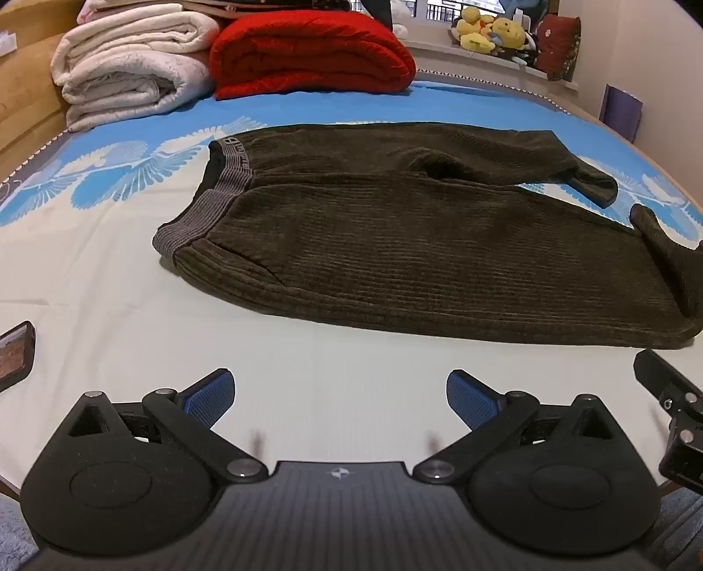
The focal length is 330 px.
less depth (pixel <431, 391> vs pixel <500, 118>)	pixel <431, 391>
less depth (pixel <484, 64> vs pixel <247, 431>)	pixel <247, 431>
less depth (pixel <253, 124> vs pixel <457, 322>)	pixel <457, 322>
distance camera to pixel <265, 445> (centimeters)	19.8
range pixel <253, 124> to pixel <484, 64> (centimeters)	116.4
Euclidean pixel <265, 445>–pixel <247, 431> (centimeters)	1.6
